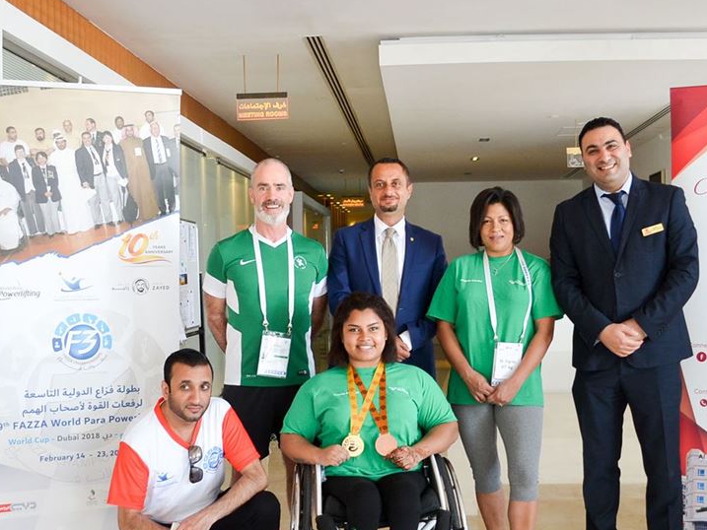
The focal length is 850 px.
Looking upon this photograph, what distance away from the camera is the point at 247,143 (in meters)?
12.4

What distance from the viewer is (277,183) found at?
3.31 metres

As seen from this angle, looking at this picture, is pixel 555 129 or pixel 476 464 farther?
pixel 555 129

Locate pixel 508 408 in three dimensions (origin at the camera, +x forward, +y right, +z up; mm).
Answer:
(3141, 582, -539)

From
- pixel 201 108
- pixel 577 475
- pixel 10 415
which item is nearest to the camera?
pixel 10 415

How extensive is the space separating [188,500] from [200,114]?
7.06m

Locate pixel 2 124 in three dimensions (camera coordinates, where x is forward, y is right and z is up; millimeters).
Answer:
(3639, -1458, 579)

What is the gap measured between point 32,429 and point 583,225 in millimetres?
2421

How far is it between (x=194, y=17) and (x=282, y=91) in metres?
2.58

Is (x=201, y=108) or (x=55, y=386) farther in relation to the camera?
(x=201, y=108)

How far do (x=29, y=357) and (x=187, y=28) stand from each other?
3684 mm

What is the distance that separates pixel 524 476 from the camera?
3.15 m

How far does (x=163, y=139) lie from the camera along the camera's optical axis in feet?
12.6

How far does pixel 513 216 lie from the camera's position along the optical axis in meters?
3.23

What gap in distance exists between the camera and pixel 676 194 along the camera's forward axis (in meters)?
3.21

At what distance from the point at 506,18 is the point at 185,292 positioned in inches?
126

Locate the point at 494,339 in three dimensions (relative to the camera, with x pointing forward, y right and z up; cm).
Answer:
(316, 53, -28)

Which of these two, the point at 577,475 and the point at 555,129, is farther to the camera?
the point at 555,129

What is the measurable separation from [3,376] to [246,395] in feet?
3.54

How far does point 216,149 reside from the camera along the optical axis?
970cm

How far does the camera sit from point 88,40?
20.7 feet

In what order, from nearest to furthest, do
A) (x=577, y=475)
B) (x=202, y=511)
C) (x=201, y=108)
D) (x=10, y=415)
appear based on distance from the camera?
(x=202, y=511)
(x=10, y=415)
(x=577, y=475)
(x=201, y=108)

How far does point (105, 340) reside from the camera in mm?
3705
